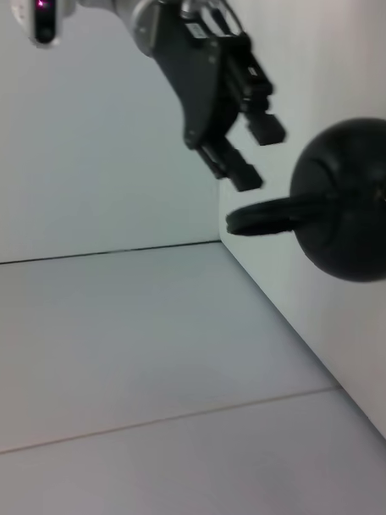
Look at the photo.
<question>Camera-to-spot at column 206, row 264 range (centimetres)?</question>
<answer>around 86.0 centimeters</answer>
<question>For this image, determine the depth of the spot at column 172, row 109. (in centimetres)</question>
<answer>around 81.6 centimeters</answer>
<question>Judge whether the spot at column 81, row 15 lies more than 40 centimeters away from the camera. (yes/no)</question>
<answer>yes</answer>
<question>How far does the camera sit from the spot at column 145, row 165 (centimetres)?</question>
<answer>around 83.8 centimeters</answer>
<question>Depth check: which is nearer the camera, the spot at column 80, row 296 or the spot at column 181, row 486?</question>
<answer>the spot at column 181, row 486</answer>
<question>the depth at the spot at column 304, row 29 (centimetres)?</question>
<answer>around 57.1 centimeters</answer>
